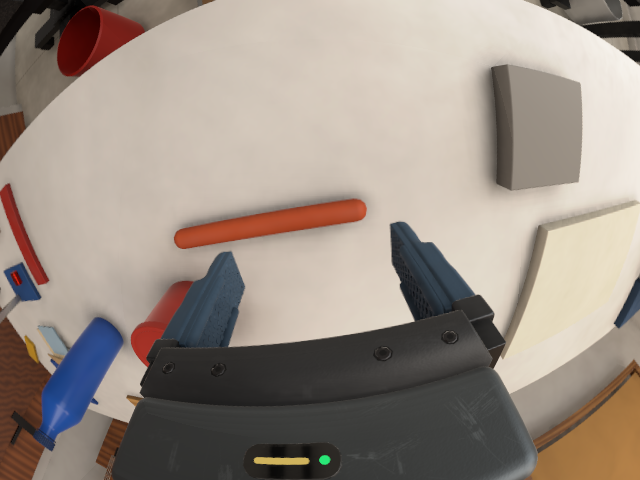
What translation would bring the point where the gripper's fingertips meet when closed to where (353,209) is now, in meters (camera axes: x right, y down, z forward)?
(0.034, -0.037, 0.072)

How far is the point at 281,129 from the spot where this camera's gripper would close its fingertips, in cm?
12.6

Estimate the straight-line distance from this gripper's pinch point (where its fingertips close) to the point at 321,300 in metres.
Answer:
0.15

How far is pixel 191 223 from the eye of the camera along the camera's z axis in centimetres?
24.7

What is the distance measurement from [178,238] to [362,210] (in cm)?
18.3

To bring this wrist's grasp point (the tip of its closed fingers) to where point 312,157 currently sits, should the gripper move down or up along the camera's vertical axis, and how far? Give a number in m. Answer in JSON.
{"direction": "up", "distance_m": 0.085}

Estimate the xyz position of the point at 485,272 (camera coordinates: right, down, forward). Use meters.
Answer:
(0.219, 0.043, 0.289)

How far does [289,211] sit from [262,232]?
3.2 centimetres

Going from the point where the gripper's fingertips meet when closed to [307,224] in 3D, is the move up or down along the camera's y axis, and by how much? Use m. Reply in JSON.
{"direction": "up", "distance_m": 0.024}

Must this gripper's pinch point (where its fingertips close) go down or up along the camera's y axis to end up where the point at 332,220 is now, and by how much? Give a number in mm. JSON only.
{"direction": "up", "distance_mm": 28}

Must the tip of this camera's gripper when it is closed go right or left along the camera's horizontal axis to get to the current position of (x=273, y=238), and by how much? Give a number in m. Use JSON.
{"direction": "left", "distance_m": 0.043}

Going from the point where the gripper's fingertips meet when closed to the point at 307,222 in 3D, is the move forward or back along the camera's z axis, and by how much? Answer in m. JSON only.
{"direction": "forward", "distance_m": 0.075}

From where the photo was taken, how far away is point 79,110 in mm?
176

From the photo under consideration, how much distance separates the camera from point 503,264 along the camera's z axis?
285 mm

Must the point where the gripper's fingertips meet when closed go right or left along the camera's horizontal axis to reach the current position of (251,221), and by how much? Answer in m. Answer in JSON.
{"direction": "left", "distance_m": 0.059}

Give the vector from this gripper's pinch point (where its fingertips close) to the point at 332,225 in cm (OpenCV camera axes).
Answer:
(1.7, -2.5, 10.1)

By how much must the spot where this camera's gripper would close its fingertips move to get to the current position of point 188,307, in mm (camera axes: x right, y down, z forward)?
(-55, 20, -51)

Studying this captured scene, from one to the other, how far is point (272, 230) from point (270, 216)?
1.3 centimetres

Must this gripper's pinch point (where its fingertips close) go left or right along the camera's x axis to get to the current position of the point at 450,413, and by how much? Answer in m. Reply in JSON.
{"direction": "right", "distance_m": 0.030}

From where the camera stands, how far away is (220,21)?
16.0cm
